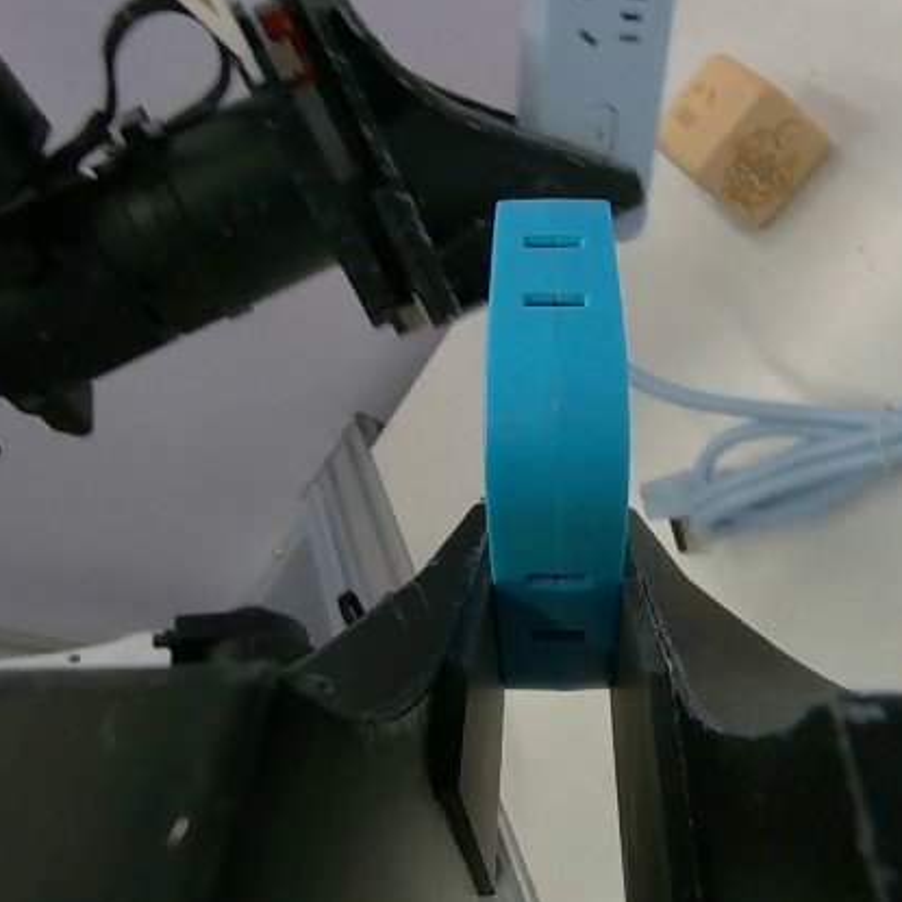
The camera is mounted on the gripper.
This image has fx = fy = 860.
Range to the small tan block? Answer in a sentence. Answer: The z-distance from the camera to the small tan block is 396 millimetres.
What's the minimum gripper opening that fits around the small tan block? Answer in a sentence. Answer: The real-world width of the small tan block is close to 75 millimetres.
